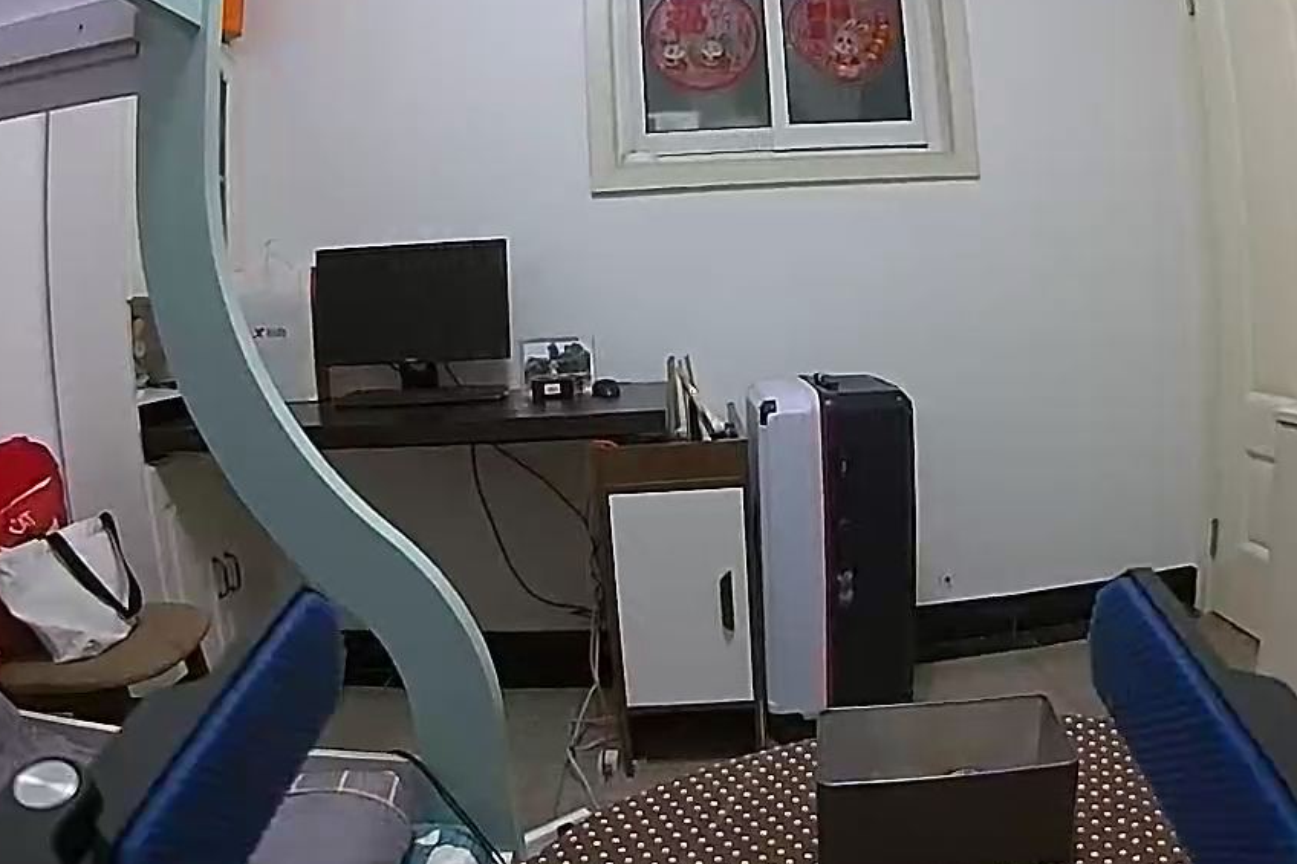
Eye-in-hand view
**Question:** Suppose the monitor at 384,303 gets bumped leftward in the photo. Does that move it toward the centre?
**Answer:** No

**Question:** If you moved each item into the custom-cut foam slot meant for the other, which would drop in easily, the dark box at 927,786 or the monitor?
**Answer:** The dark box

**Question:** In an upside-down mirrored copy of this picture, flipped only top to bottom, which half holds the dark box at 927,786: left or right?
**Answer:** Right

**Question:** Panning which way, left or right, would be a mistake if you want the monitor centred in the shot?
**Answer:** Right

